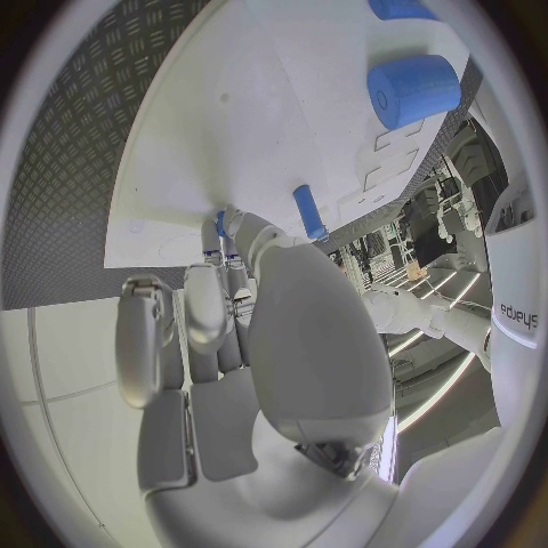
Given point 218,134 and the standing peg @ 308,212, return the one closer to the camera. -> point 218,134
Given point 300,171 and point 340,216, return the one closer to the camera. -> point 300,171
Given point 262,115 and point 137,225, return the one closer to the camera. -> point 262,115
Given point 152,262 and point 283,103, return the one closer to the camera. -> point 283,103
